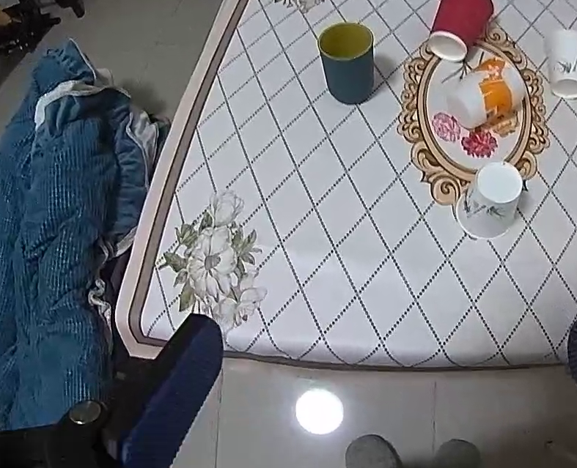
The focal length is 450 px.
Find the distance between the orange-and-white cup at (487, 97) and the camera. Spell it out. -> Five hundred eleven millimetres.
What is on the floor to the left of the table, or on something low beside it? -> A bunched-up blue fabric item is next to the left side of the table.
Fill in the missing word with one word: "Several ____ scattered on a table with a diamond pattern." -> Cups
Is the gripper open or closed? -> It looks open.
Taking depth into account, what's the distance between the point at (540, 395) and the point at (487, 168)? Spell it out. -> Nine hundred sixteen millimetres.
